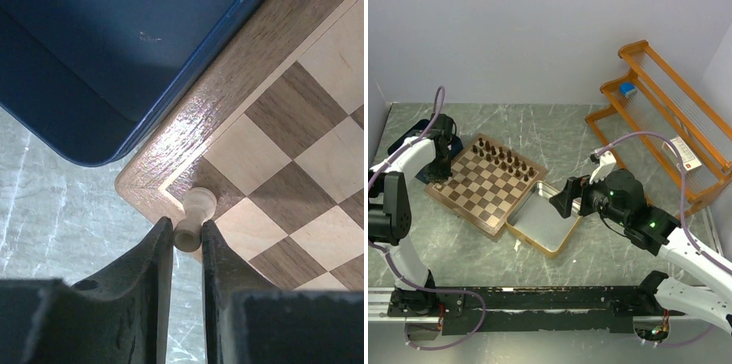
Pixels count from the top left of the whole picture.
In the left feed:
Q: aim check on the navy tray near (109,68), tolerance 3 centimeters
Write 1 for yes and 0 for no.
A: 0
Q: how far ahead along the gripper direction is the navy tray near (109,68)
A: About 2.9 inches
